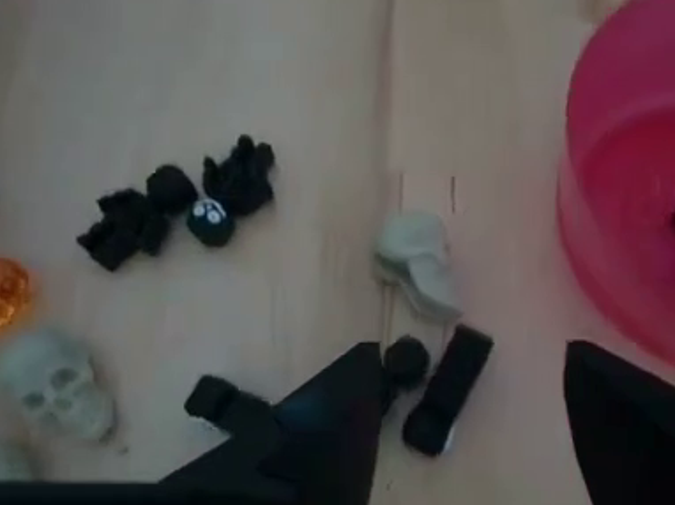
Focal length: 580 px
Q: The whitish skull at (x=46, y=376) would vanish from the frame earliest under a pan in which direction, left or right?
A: right
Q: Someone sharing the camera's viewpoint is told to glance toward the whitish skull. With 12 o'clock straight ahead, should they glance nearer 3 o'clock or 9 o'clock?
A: 9 o'clock
